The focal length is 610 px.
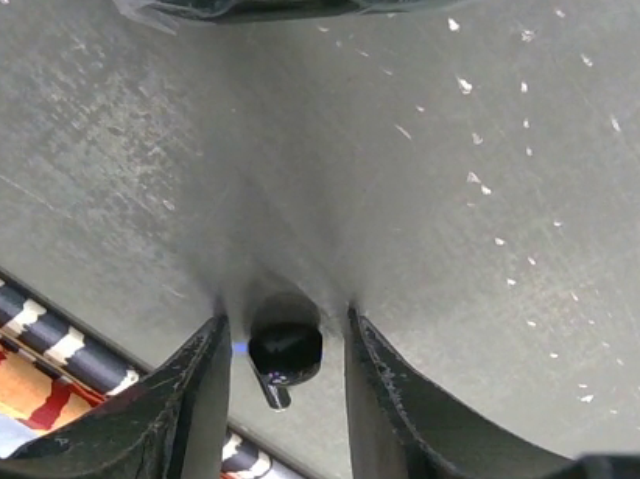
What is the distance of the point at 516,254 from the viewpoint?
138mm

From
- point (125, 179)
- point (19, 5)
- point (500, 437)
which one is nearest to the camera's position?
point (500, 437)

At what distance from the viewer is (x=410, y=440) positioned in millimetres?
76

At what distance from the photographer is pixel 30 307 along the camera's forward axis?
14.0 cm

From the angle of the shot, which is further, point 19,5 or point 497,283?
point 497,283

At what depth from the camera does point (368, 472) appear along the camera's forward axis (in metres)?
0.097

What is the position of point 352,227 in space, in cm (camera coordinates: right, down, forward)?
(0.7, -0.2, 13.3)

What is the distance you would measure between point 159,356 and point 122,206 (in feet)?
0.151

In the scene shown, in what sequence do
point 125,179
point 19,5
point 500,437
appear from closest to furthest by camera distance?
point 500,437
point 19,5
point 125,179

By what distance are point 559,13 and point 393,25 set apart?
0.095ft

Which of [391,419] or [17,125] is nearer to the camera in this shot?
[391,419]

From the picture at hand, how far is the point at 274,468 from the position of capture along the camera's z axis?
0.177 metres

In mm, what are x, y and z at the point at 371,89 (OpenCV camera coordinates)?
(10, -28, 114)

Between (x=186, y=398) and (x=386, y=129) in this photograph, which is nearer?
(x=186, y=398)

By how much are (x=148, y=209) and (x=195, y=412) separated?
0.174ft

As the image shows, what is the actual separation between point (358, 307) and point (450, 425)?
64 mm

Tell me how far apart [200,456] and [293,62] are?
0.227ft

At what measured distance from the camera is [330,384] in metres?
0.163

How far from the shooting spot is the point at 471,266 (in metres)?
0.140

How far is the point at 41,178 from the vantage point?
0.403ft

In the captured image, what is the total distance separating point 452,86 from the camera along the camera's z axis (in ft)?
0.375

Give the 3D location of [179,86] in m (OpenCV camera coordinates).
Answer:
(-0.026, -0.028, 0.113)

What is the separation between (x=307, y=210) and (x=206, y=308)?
0.037m
